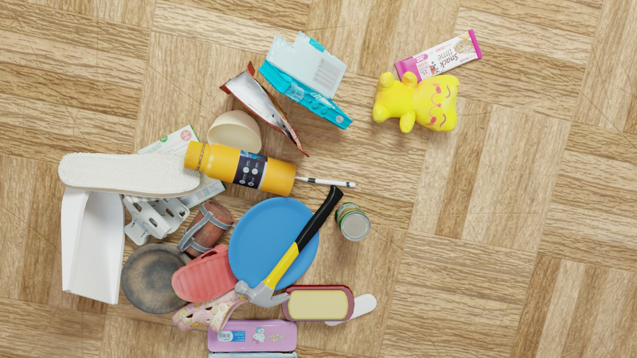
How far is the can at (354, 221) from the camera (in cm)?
102.8
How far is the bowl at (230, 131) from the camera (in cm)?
100.5
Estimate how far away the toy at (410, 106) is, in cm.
102.3
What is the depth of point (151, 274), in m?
1.006
